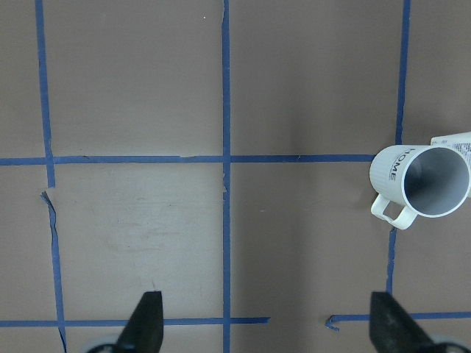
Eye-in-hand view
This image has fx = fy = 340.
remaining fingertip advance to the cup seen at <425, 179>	303 mm
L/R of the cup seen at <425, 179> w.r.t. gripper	right
